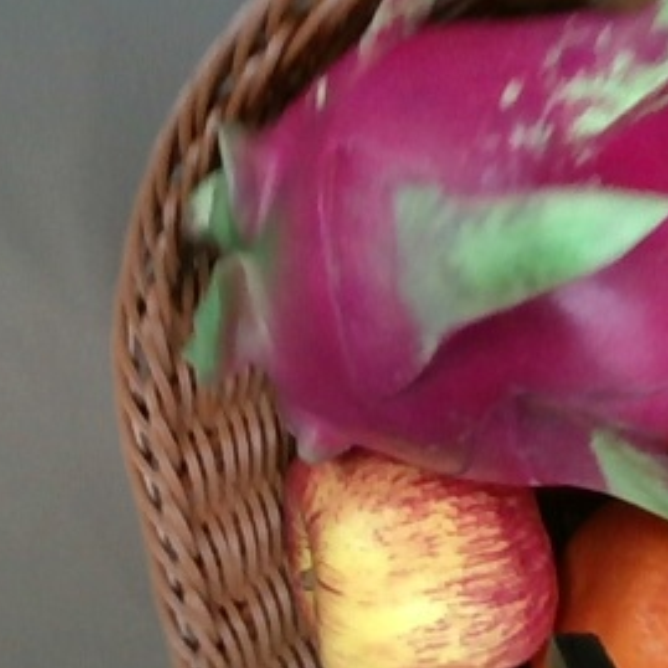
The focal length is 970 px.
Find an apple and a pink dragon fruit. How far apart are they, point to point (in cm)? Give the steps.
Apple: at (425, 572), depth ≈ 21.4 cm
Pink dragon fruit: at (520, 244), depth ≈ 14.4 cm
Difference in the image plane ≈ 6.7 cm
Depth difference = 21.4 − 14.4 = 7.0 cm
Total distance = √(difference in the image plane² + depth difference²) = √(6.7² + 7.0²) = 9.7 cm
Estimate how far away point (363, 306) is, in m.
0.170
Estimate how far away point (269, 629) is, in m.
0.273
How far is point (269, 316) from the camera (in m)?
0.190
